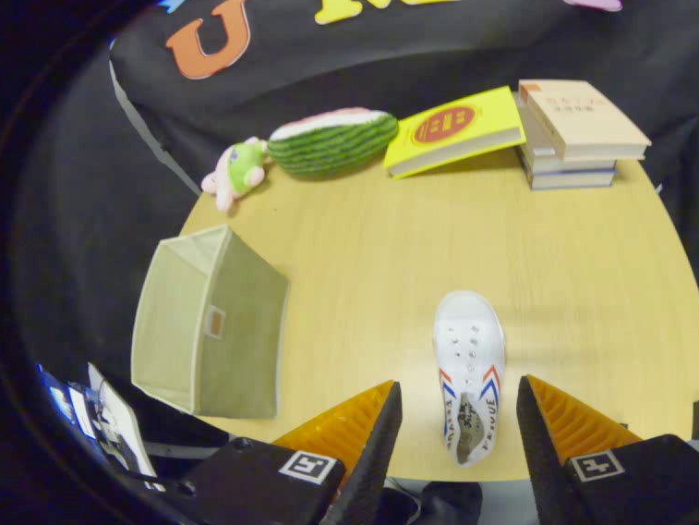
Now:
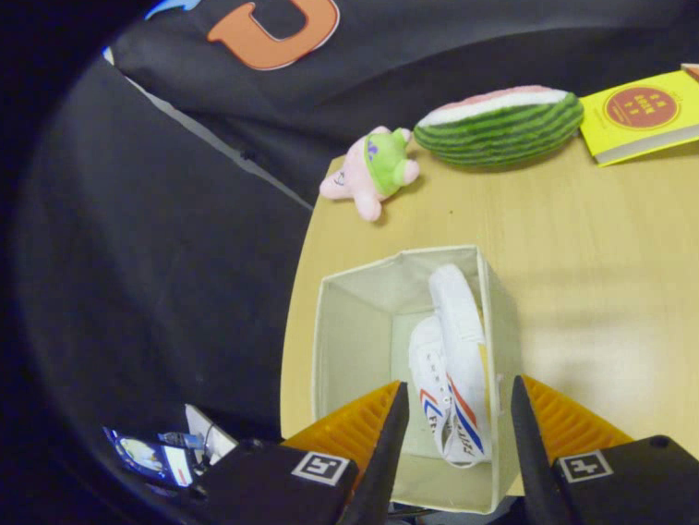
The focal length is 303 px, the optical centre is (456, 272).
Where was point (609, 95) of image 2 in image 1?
[430, 114]
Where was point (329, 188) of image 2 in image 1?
[207, 183]
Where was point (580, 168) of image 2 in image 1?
[380, 180]
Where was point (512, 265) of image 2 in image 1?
[292, 254]
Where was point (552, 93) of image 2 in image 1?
[366, 115]
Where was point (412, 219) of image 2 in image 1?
[252, 213]
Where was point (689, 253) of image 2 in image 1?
[440, 254]
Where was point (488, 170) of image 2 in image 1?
[311, 178]
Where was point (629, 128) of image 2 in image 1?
[420, 144]
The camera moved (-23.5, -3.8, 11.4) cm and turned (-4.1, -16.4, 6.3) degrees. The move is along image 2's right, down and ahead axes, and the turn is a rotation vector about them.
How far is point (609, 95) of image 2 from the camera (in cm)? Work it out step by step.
Same point in image 1: (430, 114)
Lens distortion: too large to triangulate
Depth ≈ 41.8 cm
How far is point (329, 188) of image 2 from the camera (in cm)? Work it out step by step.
Same point in image 1: (207, 183)
Lens distortion: too large to triangulate
Depth ≈ 62.5 cm
